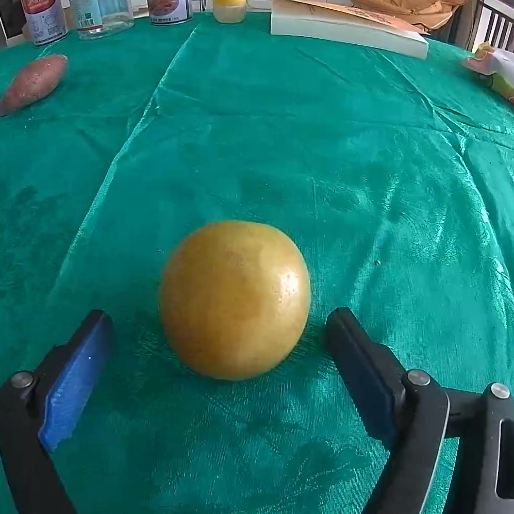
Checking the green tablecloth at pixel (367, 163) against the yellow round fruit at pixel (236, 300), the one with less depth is the yellow round fruit.
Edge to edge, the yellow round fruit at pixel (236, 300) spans 4.8 cm.
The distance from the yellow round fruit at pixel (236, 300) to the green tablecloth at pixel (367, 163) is 13.8 cm.
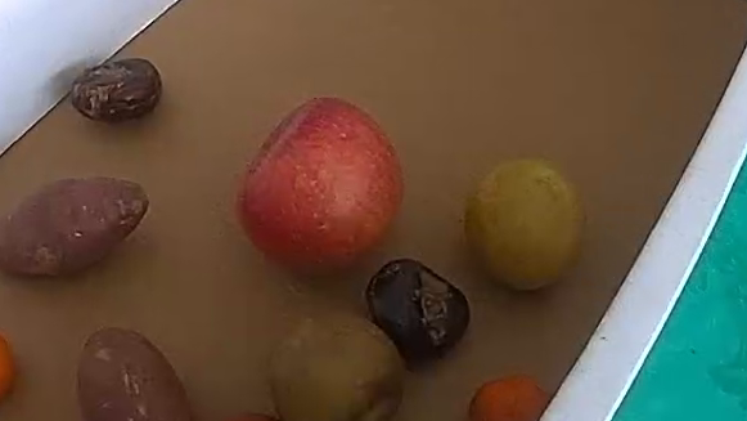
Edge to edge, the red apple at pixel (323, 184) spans 5.6 cm.
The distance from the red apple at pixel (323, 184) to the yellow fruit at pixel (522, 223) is 7.4 cm.
